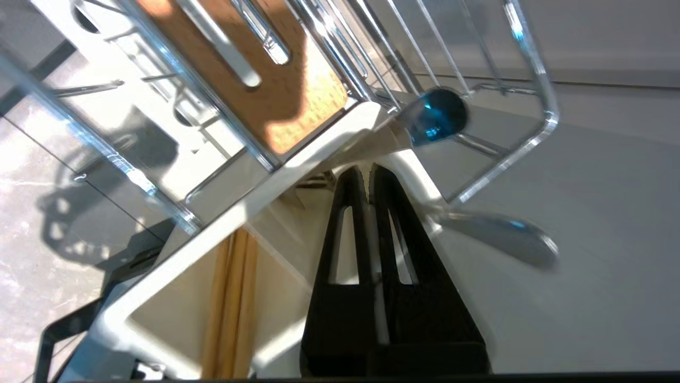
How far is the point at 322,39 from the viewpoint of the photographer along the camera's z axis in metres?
0.144

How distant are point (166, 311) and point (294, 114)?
0.404 feet

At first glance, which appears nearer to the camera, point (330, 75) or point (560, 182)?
point (330, 75)

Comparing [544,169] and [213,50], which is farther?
[544,169]

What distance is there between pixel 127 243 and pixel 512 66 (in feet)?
2.473

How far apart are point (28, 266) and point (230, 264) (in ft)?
2.362

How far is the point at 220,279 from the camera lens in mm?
210

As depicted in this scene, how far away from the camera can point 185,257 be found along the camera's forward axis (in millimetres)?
154

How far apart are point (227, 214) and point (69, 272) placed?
0.762 metres

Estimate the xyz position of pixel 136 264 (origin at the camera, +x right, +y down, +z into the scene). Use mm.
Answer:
(-321, 107, 543)

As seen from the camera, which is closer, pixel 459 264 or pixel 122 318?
pixel 122 318

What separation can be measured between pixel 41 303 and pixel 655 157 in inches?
38.54

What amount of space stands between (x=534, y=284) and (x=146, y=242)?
2.441 ft

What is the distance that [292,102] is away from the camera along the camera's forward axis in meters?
0.147

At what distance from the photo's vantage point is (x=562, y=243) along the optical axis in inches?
7.54

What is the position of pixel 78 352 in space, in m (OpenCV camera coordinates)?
(-0.398, 0.238, 0.525)

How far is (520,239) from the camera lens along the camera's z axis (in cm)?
13.3

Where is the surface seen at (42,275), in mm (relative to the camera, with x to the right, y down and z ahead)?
(-599, 159, 693)

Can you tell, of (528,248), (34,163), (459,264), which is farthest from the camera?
(34,163)

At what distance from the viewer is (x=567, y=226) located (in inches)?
7.75

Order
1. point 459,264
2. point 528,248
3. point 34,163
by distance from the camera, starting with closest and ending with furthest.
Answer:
1. point 528,248
2. point 459,264
3. point 34,163

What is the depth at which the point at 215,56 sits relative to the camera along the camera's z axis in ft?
0.443

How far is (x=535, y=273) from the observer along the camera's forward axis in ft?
0.615
